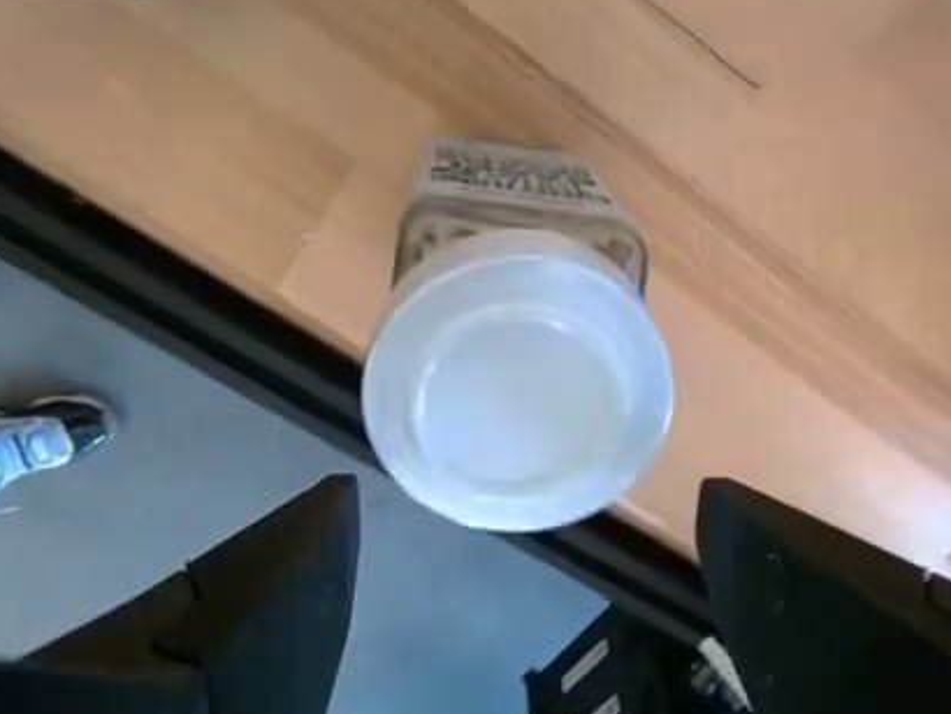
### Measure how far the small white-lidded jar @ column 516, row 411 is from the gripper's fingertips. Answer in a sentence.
The gap is 15mm.

